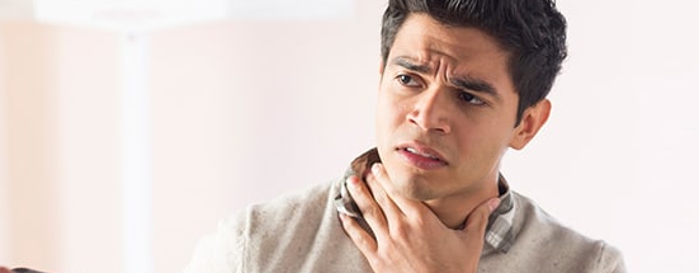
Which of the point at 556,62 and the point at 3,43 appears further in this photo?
the point at 3,43

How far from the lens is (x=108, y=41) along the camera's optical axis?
391 centimetres

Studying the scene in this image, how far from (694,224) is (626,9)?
2.21 ft

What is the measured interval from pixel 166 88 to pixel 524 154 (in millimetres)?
1069

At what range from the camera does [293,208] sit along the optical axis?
168 cm

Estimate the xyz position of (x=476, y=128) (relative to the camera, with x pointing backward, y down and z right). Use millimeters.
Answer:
(-1625, -10, 158)

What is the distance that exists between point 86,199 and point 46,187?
124 millimetres

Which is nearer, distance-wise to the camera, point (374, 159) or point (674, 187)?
point (374, 159)

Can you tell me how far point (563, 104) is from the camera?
3787 millimetres

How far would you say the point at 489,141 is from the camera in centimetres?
164

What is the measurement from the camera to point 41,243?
13.2 ft

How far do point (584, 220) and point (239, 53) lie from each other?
113cm

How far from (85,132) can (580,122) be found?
1462 mm

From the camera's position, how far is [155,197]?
396 centimetres

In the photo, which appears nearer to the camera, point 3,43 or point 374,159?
point 374,159

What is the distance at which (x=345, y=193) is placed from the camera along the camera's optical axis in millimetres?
1676

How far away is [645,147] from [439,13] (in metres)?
2.30

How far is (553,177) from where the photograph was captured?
3.84m

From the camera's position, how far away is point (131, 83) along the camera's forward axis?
3492 mm

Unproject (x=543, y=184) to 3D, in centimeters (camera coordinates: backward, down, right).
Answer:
(-385, 14, 57)

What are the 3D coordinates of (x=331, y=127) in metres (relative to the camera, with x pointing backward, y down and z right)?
(-3.87, -0.03, -0.05)
